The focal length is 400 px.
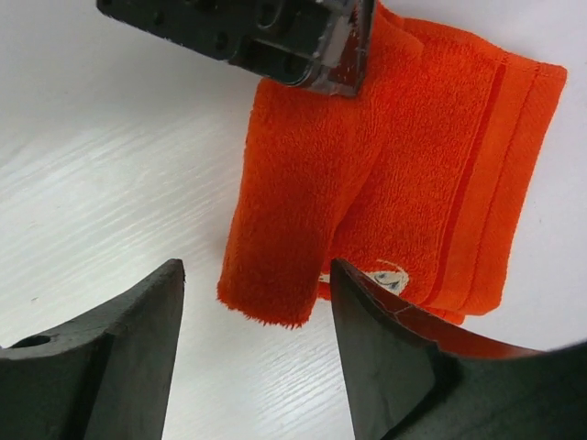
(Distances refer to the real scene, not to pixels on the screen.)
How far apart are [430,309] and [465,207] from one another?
50 mm

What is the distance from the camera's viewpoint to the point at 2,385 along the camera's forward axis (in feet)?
0.147

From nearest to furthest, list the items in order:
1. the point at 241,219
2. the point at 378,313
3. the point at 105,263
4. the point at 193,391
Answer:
the point at 378,313
the point at 241,219
the point at 105,263
the point at 193,391

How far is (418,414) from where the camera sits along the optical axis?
0.069 meters

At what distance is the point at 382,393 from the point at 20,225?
169mm

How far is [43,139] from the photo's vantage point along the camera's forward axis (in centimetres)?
16.5

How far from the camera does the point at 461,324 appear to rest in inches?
8.70

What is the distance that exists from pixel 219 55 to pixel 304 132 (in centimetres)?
7.0

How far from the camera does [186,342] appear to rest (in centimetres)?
19.4

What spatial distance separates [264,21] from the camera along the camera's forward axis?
0.080 meters

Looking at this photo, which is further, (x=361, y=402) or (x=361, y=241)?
(x=361, y=241)

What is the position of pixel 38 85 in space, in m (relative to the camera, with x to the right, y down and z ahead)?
(-0.109, -0.058, 0.161)

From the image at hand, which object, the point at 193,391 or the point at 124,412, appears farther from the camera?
the point at 193,391

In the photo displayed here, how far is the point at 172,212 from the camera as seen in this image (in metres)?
0.181

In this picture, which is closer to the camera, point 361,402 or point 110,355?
point 110,355

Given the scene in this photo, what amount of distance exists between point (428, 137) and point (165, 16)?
12.6 cm

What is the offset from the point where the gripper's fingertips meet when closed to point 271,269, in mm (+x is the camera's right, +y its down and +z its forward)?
(5, 3, 12)

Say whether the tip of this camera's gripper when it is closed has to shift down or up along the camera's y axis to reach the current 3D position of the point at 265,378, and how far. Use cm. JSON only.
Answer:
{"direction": "down", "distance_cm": 6.5}

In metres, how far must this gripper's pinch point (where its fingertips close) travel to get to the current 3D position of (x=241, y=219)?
0.021

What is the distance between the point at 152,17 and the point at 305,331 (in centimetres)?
15.9

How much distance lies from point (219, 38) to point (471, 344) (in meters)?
0.080

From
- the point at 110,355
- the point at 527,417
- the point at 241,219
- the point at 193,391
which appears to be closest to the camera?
the point at 527,417

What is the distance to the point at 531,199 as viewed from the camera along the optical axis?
0.214 m

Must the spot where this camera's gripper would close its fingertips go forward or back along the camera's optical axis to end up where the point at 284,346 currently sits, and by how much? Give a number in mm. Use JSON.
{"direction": "forward", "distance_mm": 55}

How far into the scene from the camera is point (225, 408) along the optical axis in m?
0.205

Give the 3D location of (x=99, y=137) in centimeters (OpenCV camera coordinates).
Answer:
(-8.6, -3.7, 16.9)

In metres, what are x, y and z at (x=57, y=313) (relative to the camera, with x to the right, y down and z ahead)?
(-0.113, 0.045, 0.180)
